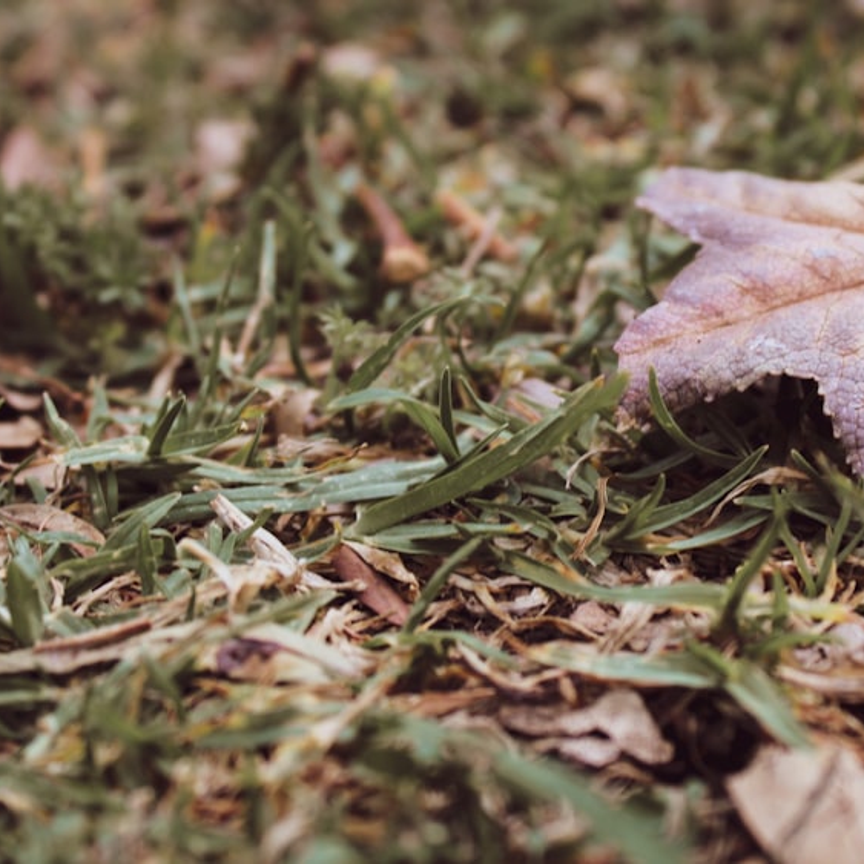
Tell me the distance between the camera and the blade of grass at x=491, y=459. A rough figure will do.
about 28 cm
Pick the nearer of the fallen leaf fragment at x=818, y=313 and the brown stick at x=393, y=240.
the fallen leaf fragment
